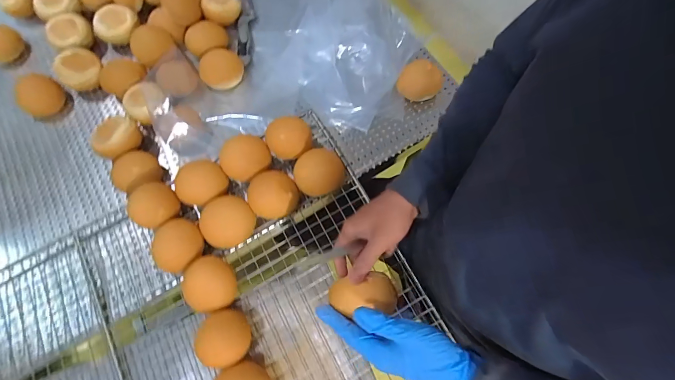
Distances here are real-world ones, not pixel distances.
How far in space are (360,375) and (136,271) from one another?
38.3 cm

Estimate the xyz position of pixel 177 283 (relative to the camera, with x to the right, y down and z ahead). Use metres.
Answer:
(-0.250, 0.146, 0.524)

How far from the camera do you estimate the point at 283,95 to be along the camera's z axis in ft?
2.16

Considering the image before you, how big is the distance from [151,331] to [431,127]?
1.860 feet

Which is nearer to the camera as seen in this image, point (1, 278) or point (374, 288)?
point (374, 288)

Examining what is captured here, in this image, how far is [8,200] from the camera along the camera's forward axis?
596 millimetres

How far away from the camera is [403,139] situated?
2.020ft

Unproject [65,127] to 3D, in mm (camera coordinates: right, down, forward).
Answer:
(-520, -119, 640)

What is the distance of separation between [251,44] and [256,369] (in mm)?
601

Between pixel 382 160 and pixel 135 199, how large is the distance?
0.41m

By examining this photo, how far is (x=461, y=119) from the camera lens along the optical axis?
0.41 m

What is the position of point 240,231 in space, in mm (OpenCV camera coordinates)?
(-153, 66, 529)

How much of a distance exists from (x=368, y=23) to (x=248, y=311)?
0.58 meters

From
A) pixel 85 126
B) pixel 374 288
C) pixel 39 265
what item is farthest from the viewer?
pixel 85 126

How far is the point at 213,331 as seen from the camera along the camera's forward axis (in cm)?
46.4

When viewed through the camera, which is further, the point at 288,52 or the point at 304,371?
the point at 288,52

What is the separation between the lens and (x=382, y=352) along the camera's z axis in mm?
348

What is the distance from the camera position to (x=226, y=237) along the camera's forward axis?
1.719 ft

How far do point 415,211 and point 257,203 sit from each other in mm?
251

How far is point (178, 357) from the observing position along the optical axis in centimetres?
48.3

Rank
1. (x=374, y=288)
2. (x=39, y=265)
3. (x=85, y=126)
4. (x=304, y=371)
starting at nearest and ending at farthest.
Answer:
(x=374, y=288) < (x=304, y=371) < (x=39, y=265) < (x=85, y=126)

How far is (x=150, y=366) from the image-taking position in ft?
1.58
